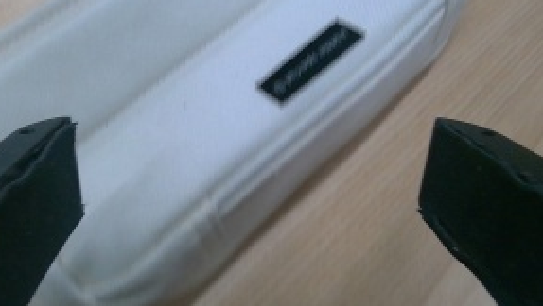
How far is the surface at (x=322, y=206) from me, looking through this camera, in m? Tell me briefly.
Somewhere near 0.165 metres.
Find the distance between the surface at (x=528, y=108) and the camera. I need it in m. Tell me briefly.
0.194 metres from the camera.
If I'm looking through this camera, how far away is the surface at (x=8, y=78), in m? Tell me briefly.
0.163 metres.
